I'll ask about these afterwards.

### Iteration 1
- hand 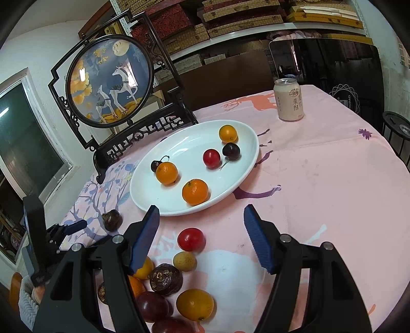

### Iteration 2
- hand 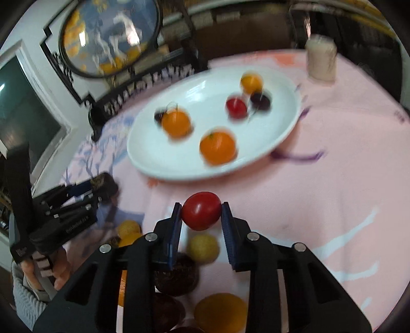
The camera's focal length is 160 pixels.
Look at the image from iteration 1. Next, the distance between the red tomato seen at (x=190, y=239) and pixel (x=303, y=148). approx 22.2 centimeters
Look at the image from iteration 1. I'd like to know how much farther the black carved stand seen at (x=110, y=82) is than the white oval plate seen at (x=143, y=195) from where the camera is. Around 9.1 centimeters, I think.
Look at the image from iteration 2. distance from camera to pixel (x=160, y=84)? Maybe 39.2 centimeters.
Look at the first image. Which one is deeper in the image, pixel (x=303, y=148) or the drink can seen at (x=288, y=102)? I'd go with the drink can seen at (x=288, y=102).
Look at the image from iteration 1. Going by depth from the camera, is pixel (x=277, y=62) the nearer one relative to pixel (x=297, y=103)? no
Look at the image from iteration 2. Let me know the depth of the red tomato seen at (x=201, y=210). It's about 11.2 centimeters away.
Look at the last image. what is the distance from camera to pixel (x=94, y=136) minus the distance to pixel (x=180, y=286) It's 28.5 centimeters farther away.
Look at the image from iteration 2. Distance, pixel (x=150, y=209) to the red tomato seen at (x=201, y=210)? My estimate is 8.7 centimeters.
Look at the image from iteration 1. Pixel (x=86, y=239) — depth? Estimated at 26.2 centimeters.
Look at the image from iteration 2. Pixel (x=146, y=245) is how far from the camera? 7.0 centimeters, roughly.
